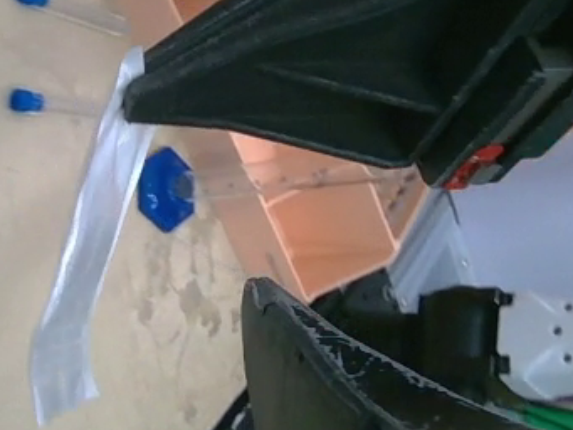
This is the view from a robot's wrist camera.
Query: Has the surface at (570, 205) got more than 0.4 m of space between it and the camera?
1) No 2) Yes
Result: 2
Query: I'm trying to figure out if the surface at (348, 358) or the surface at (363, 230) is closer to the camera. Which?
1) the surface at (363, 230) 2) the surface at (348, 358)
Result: 2
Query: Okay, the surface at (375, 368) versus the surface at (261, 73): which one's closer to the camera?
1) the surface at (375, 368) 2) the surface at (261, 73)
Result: 1
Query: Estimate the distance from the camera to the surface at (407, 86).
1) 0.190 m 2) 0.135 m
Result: 1
